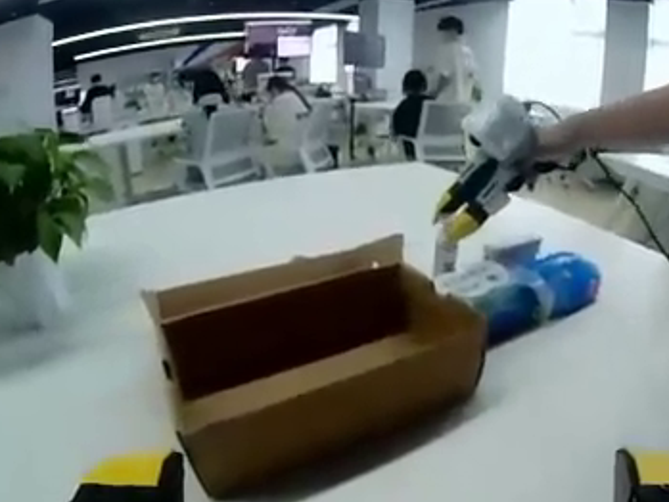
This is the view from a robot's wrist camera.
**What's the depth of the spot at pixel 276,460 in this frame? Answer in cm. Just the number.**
29.8

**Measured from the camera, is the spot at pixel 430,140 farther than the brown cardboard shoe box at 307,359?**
Yes

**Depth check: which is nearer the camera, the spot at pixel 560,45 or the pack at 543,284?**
pack at 543,284

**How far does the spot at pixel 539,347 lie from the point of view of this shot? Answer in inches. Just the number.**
17.7

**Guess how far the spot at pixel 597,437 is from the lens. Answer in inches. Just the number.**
12.2

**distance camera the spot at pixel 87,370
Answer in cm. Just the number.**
43.6

